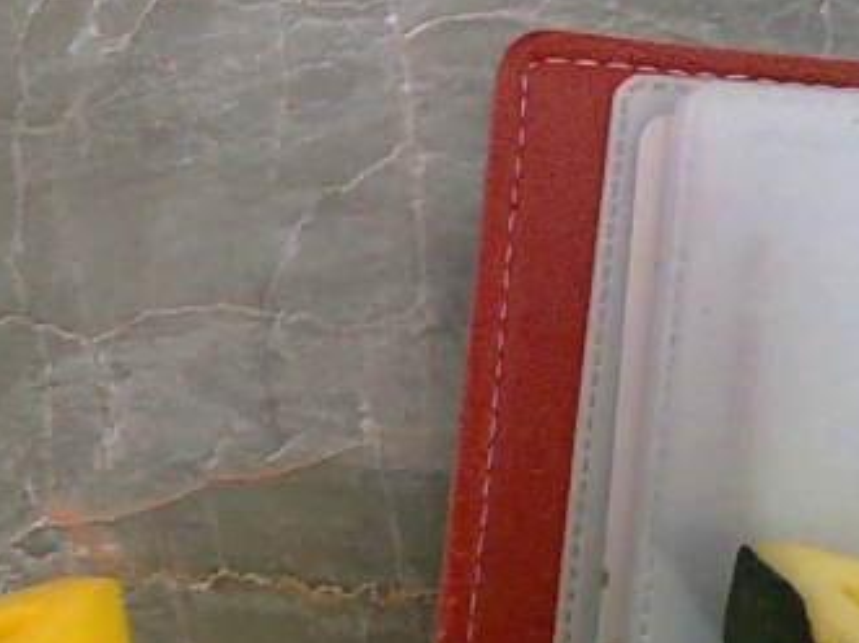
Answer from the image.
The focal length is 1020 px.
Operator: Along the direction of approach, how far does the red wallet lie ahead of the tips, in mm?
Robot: 34
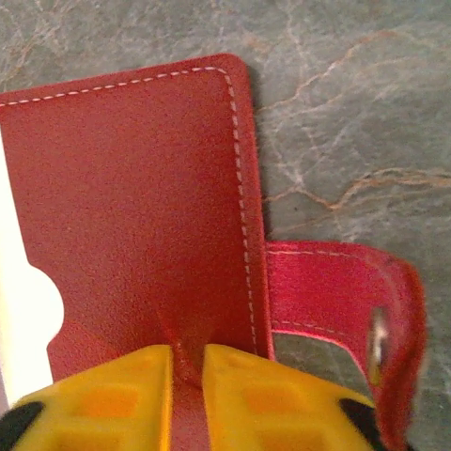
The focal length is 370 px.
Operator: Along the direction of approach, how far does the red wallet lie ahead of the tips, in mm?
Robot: 18
